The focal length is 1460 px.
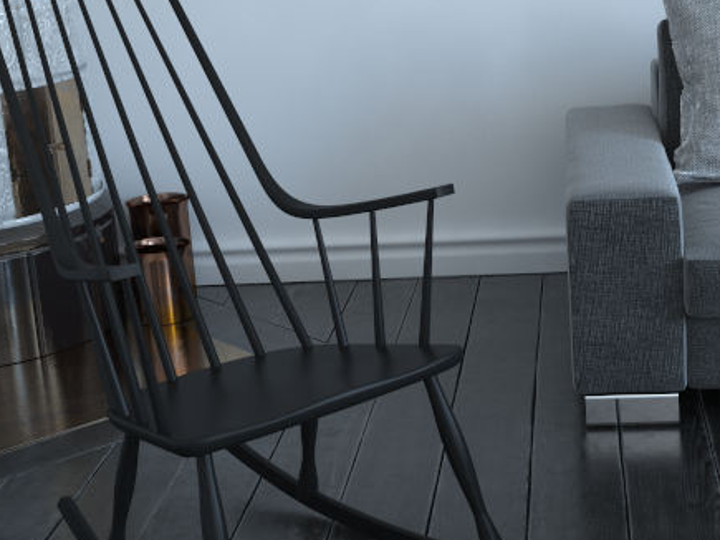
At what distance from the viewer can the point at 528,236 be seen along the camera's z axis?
13.1 ft

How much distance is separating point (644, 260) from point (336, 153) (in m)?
1.40

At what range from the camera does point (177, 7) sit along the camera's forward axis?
8.58ft

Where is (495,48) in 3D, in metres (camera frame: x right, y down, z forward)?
(0.37, -0.60, 3.90)

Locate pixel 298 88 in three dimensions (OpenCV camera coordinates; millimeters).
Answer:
(-168, -500, 4004)

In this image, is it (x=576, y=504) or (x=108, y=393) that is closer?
(x=108, y=393)

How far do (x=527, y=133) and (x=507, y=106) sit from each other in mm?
91

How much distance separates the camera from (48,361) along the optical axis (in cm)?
363

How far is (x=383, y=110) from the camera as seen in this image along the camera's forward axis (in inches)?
157

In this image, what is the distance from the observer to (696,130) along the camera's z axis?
322cm

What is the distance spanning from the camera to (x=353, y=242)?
4081 mm

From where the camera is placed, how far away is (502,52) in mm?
3896

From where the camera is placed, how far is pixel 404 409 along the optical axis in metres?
3.13

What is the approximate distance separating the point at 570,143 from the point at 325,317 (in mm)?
850

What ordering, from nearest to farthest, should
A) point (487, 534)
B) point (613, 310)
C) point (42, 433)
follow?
1. point (487, 534)
2. point (613, 310)
3. point (42, 433)

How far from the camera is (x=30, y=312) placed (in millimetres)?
3633

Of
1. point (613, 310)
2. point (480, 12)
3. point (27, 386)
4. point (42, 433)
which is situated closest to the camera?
point (613, 310)

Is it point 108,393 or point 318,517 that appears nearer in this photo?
point 108,393

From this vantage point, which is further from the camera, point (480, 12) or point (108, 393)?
point (480, 12)

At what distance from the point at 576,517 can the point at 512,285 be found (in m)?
1.43

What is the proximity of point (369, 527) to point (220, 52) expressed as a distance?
183 cm

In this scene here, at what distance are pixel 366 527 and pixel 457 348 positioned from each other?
1.49 ft

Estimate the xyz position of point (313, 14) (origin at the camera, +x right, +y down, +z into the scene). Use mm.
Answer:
(-125, -696, 3937)
